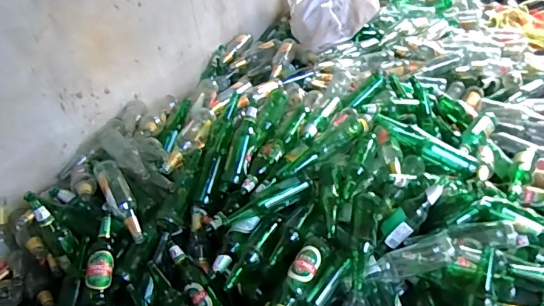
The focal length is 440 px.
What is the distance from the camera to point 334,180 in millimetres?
1206

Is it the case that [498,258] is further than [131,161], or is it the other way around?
[131,161]

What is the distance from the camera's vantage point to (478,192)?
1215 millimetres

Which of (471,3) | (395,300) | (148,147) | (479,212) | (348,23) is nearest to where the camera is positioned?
(395,300)

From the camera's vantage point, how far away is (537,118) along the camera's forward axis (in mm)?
1524

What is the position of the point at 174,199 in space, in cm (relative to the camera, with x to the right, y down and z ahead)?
(-27.1, 12.9, 121.7)

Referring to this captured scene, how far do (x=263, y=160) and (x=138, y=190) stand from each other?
364 millimetres

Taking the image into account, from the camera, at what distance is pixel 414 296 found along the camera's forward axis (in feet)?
3.54

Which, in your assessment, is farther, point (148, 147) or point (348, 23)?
point (348, 23)

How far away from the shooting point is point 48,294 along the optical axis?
105.6cm

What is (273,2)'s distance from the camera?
211.2 cm

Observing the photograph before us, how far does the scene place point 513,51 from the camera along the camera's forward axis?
1.97 metres

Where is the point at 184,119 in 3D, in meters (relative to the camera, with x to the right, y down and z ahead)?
(-0.279, -0.108, 1.398)

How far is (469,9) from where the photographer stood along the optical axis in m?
2.29

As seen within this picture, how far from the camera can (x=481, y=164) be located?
3.999 ft

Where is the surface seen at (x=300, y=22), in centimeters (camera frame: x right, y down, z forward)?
(12.6, -58.2, 195.5)

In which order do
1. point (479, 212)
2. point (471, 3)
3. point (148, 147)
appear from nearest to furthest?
point (479, 212), point (148, 147), point (471, 3)

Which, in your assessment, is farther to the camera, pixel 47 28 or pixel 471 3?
pixel 471 3

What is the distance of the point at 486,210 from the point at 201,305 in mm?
759

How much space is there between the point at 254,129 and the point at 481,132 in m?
0.69

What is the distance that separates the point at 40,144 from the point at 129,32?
1.499 ft

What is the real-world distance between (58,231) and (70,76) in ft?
1.57

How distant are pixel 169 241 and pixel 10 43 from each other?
0.66 m
